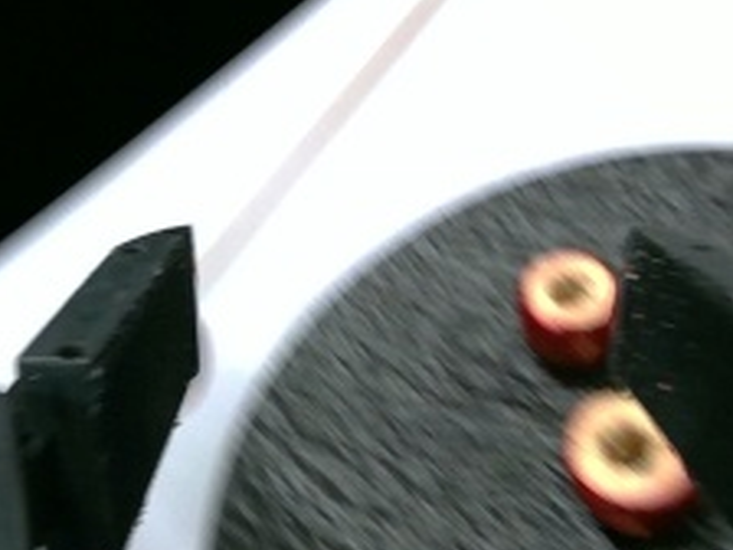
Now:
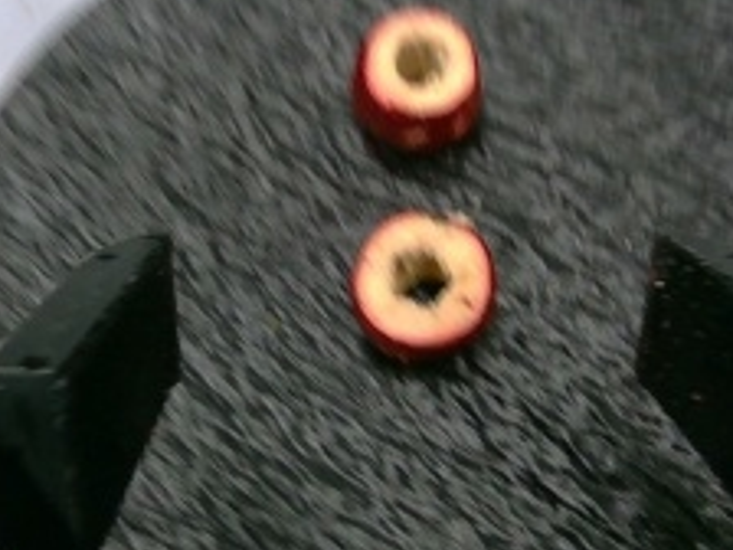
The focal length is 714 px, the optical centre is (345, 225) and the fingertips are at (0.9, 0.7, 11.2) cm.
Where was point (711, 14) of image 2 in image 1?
out of view
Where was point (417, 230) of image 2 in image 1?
[610, 411]
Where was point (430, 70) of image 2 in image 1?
[579, 293]
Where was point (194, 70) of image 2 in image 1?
[396, 359]
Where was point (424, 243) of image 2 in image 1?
[621, 421]
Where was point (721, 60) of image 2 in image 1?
out of view
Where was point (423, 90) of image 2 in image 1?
[578, 307]
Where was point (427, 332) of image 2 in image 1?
[648, 487]
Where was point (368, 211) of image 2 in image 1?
[557, 415]
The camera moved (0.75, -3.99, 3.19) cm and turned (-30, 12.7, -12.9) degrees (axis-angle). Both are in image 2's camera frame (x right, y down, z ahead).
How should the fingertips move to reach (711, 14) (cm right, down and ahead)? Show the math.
Match in image 1: out of view, so can't triangulate
Depth ≈ 15.9 cm
Right of the camera = (x − centre x) × depth ÷ focal length = (711 − 345) × 15.9 ÷ 714 = 8.2 cm
Down from the camera = (y − centre y) × depth ÷ focal length = (14 − 225) × 15.9 ÷ 714 = -4.7 cm
From the fingertips = (right, down, depth) − fingertips = (8.2, -4.7, 15.9) − (0.9, 0.7, 11.2) = (7.3, -5.4, 4.7) cm
Between the fingers? no
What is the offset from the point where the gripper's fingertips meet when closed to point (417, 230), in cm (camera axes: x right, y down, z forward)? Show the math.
Match in image 1: (610, 411)
Lens distortion: small
Corrected for the turn = (610, 411) rotated by (30, -12.7, 12.9) degrees = (434, 65)
Disparity in y = 65 − 230 = -165 px
Pixels from centre = 65 − 225 = -160 px
Depth = (focal length × move down − pixels from centre × move ahead) ÷ disparity = (714 × (-3.99) − (-160) × 3.19) ÷ (-165) = (-2848.86 − (-510.4)) ÷ (-165) = -2338.46 ÷ (-165) = 14.2 cm
Right of the camera = (x − centre x) × depth ÷ focal length = (417 − 345) × 14.2 ÷ 714 = 1.4 cm
Down from the camera = (y − centre y) × depth ÷ focal length = (230 − 225) × 14.2 ÷ 714 = 0.1 cm
From the fingertips = (right, down, depth) − fingertips = (1.4, 0.1, 14.2) − (0.9, 0.7, 11.2) = (0.5, -0.6, 3.0) cm
Between the fingers? no
